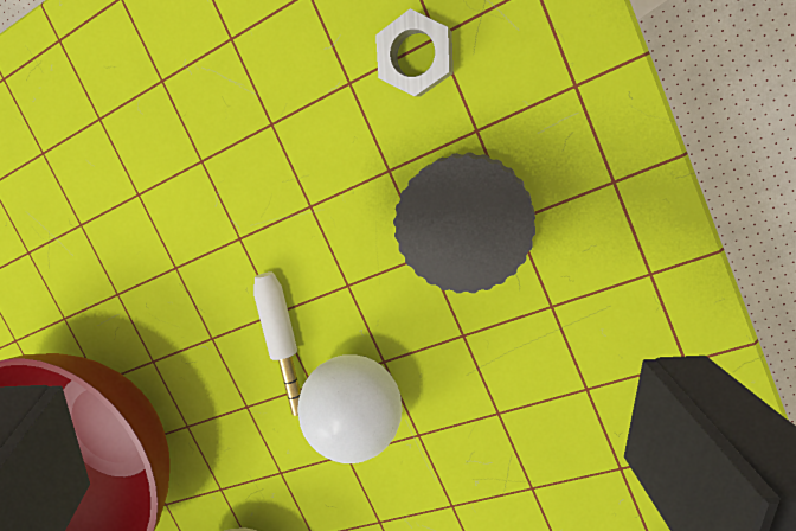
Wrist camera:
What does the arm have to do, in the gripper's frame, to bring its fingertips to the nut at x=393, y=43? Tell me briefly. I'd say 0.6 in right, 2.3 in up and 5.1 in forward.
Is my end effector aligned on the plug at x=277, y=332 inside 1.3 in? No
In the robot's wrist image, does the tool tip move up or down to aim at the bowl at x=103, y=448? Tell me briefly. Down, in the image.
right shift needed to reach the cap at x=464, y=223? Yes
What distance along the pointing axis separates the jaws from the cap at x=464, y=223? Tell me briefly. Looks like 4.3 in.
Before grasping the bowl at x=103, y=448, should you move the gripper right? No
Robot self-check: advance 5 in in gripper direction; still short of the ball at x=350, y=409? No
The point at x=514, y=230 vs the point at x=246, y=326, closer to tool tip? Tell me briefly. The point at x=514, y=230 is the closer one.
